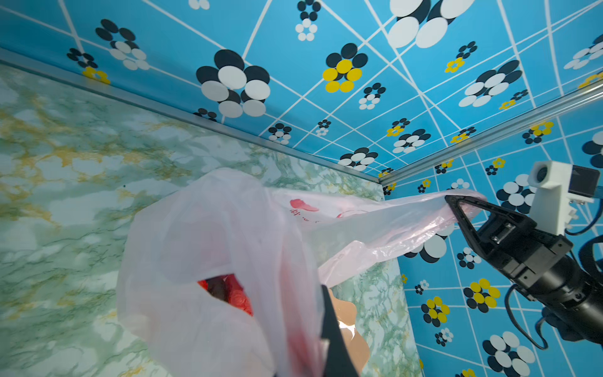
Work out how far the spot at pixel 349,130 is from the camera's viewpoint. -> The spot at pixel 349,130 is at a depth of 64.2 cm.
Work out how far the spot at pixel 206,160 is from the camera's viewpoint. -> The spot at pixel 206,160 is at a depth of 47.1 cm.
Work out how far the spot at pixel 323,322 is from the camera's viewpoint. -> The spot at pixel 323,322 is at a depth of 6.2 cm.
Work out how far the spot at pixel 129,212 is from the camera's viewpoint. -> The spot at pixel 129,212 is at a depth of 35.7 cm.
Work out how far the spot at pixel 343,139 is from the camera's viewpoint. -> The spot at pixel 343,139 is at a depth of 67.8 cm.
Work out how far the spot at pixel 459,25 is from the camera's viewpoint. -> The spot at pixel 459,25 is at a depth of 39.0 cm.
